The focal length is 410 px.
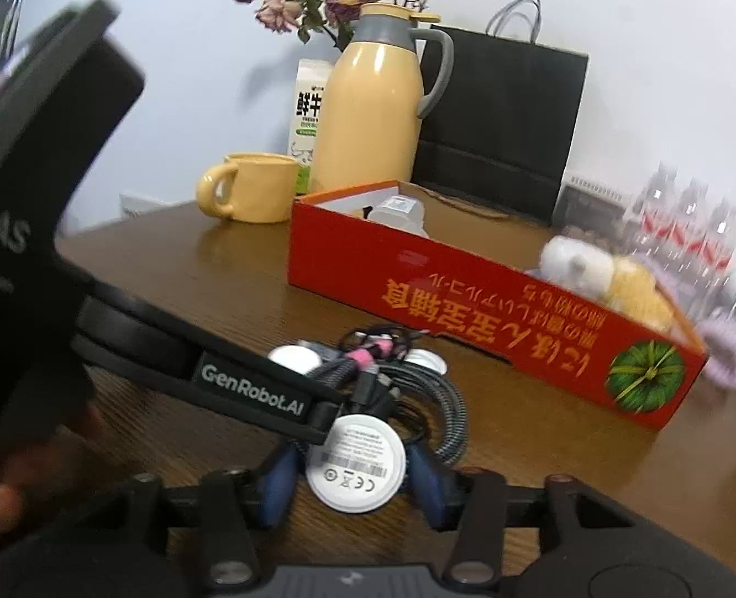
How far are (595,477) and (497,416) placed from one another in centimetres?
7.1

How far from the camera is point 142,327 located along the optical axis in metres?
0.089

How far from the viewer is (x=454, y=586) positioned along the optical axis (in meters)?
0.049

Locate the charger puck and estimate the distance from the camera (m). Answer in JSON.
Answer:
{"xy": [356, 467], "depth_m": 0.132}

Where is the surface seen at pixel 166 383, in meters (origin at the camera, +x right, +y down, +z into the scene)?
(-0.050, 0.020, 0.092)

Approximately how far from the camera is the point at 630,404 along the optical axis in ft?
0.808

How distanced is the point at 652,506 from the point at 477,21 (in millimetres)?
746

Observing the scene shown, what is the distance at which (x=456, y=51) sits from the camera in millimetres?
550

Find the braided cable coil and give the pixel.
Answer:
(426, 394)

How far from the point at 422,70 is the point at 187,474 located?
0.635 metres

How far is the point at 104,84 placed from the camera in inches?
2.66

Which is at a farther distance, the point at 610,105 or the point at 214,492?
the point at 610,105

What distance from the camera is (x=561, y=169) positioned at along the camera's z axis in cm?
52.0

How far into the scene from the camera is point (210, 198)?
0.437 meters

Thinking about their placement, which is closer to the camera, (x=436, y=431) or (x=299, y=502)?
(x=299, y=502)

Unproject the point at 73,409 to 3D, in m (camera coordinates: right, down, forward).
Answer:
(-0.099, 0.034, 0.109)

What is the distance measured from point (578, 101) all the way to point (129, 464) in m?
0.625

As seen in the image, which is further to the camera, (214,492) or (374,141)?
(374,141)

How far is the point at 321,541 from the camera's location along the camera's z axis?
0.455 ft
